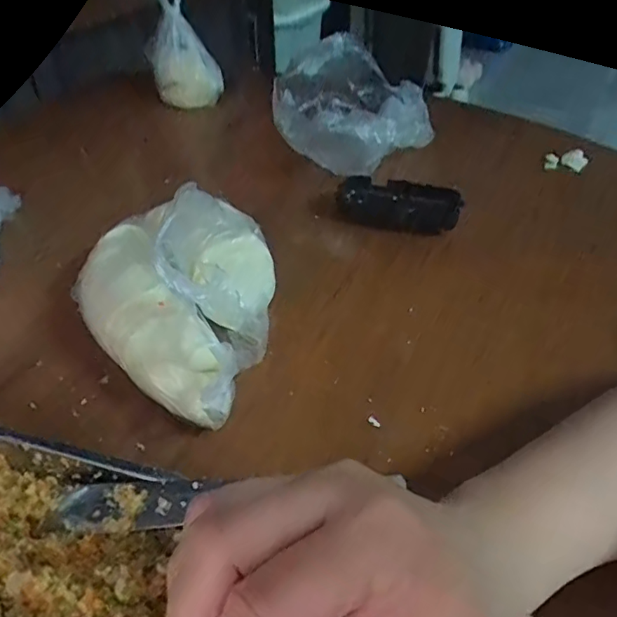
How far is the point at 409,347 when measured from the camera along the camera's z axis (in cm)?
38.4

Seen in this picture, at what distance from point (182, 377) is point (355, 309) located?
0.486ft

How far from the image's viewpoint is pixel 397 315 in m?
0.412

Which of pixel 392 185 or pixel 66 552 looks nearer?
pixel 66 552

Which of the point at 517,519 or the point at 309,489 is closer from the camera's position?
the point at 309,489

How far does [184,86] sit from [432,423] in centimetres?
57.5

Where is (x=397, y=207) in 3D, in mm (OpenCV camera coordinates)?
(85, -97, 519)

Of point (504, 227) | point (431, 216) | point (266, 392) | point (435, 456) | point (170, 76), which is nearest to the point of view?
point (435, 456)

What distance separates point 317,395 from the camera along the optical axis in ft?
1.147

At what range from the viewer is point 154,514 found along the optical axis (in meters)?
0.248

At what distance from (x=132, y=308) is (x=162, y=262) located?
5.5 centimetres

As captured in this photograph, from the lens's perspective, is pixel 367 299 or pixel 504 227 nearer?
pixel 367 299

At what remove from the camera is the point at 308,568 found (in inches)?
5.72

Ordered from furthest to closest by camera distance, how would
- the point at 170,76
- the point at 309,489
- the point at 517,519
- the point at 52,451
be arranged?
the point at 170,76, the point at 52,451, the point at 517,519, the point at 309,489

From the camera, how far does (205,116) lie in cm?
72.6

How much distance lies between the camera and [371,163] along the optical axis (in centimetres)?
52.7

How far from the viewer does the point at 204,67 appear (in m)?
0.697

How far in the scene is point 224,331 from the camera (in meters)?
0.344

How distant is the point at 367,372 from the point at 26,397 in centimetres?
21.9

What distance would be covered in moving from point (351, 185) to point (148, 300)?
26.6 centimetres

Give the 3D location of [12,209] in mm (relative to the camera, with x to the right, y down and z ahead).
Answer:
(-250, -83, 456)

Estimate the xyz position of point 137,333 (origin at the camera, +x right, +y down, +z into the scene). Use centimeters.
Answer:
(-10.4, 1.5, 32.9)

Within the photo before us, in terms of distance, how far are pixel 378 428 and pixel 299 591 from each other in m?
0.196
